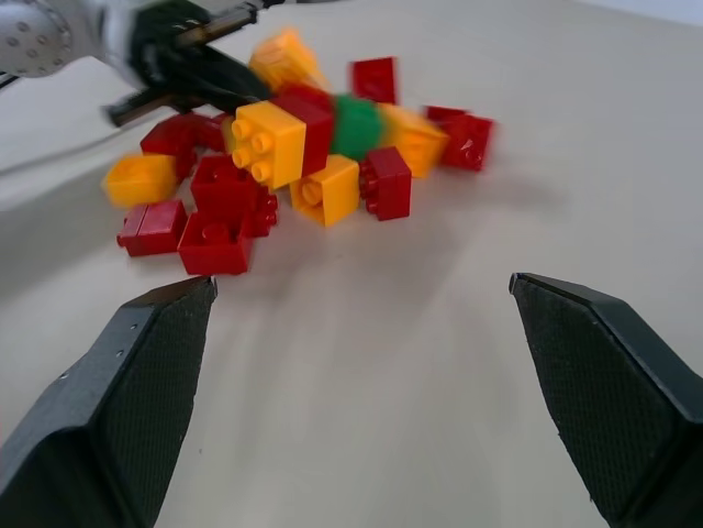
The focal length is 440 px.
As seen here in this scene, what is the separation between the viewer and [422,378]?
172 mm

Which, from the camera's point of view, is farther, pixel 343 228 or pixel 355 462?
pixel 343 228

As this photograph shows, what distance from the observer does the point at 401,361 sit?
178 mm

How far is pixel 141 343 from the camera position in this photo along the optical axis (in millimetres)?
66

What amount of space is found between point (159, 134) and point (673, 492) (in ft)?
0.976

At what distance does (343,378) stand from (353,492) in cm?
4.4

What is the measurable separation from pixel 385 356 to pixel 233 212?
10.8 centimetres

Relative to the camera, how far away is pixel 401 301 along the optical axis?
0.669ft

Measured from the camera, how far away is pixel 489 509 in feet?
0.432

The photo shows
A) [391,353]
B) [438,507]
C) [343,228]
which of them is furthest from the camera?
[343,228]

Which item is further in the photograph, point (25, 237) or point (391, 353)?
point (25, 237)

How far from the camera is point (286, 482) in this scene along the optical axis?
146 mm

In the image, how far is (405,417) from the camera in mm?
160

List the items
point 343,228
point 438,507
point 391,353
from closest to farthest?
point 438,507, point 391,353, point 343,228

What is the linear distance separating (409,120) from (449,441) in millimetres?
188

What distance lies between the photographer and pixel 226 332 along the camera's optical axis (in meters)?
0.198

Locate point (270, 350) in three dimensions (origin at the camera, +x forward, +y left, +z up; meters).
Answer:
(0.189, 0.032, -0.038)

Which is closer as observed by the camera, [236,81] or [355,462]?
[355,462]

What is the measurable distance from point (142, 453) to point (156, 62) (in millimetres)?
254

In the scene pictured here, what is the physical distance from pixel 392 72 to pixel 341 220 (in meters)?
0.111

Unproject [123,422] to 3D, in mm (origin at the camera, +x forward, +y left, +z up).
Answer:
(60, 31, -22)

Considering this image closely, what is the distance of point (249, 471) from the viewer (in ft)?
0.490

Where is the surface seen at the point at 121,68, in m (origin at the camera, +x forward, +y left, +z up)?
(0.271, 0.141, 0.122)
